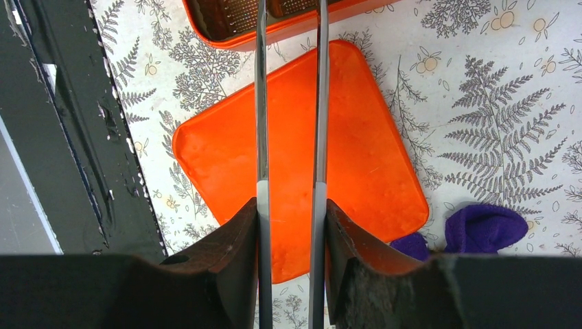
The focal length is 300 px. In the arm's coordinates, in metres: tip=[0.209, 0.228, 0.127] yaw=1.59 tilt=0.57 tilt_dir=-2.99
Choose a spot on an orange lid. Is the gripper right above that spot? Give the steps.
Orange lid: at (375, 190)
Where the gripper would land: (305, 147)
Offset right in the picture ≈ 0.062 m
Offset up in the picture ≈ -0.038 m
Picture right, in the arm's axes = (cos(yaw), sin(yaw)) = (cos(1.59), sin(1.59)) = (-0.019, 1.000)
Picture up, in the arm's axes = (-sin(yaw), cos(yaw)) = (-1.000, -0.019)
Move = offset right × picture right + offset up × picture up = 0.062 × (-0.019, 1.000) + (-0.038) × (-1.000, -0.019) = (0.037, 0.063) m
Target = tip + move = (0.209, 0.228) + (0.037, 0.063) = (0.246, 0.291) m
Distance to move = √(0.037² + 0.063²) = 0.073 m
Lined up (within 0.02 m)? 0.073 ≥ 0.02, so no
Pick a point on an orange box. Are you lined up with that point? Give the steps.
Orange box: at (296, 24)
Where the gripper would land: (305, 147)
Offset right in the picture ≈ -0.003 m
Offset up in the picture ≈ 0.092 m
Picture right, in the arm's axes = (cos(yaw), sin(yaw)) = (cos(1.59), sin(1.59)) = (-0.019, 1.000)
Picture up, in the arm's axes = (-sin(yaw), cos(yaw)) = (-1.000, -0.019)
Move = offset right × picture right + offset up × picture up = -0.003 × (-0.019, 1.000) + 0.092 × (-1.000, -0.019) = (-0.092, -0.005) m
Target = tip + move = (0.209, 0.228) + (-0.092, -0.005) = (0.117, 0.223) m
Distance to move = √((-0.092)² + (-0.005)²) = 0.092 m
Lined up (within 0.02 m)? 0.092 ≥ 0.02, so no
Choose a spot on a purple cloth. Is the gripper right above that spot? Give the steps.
Purple cloth: at (486, 227)
Where the gripper would land: (305, 147)
Offset right in the picture ≈ 0.160 m
Offset up in the picture ≈ -0.068 m
Picture right, in the arm's axes = (cos(yaw), sin(yaw)) = (cos(1.59), sin(1.59)) = (-0.019, 1.000)
Picture up, in the arm's axes = (-sin(yaw), cos(yaw)) = (-1.000, -0.019)
Move = offset right × picture right + offset up × picture up = 0.160 × (-0.019, 1.000) + (-0.068) × (-1.000, -0.019) = (0.065, 0.161) m
Target = tip + move = (0.209, 0.228) + (0.065, 0.161) = (0.274, 0.389) m
Distance to move = √(0.065² + 0.161²) = 0.174 m
Lined up (within 0.02 m)? 0.174 ≥ 0.02, so no
